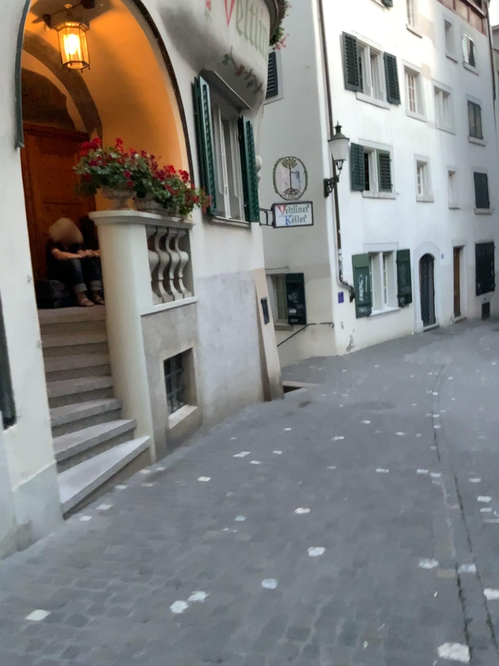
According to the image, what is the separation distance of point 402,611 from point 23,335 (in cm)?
255

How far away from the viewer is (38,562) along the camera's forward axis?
9.89 feet

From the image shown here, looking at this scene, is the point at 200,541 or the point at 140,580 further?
the point at 200,541

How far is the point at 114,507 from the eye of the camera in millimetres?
3906

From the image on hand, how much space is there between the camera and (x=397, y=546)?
3.20 m

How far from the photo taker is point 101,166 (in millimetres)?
4676

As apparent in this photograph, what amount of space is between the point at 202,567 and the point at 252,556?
11.6 inches

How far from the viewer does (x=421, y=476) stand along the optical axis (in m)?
4.50

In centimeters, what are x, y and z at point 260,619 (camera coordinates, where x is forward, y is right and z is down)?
(243, 5, 128)

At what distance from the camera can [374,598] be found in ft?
8.57

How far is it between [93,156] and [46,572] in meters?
3.30

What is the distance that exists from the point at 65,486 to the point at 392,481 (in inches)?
98.3

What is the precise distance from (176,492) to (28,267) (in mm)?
1965

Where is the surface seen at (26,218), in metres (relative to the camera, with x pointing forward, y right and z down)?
(4.99, -2.00, -0.96)

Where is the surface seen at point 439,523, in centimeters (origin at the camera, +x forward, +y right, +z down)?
(355, 122, 126)

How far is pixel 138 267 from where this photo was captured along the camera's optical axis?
487 centimetres

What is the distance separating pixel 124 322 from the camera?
4.87 meters

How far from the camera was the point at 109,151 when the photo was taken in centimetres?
476

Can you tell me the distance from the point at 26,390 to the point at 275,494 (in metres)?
1.94
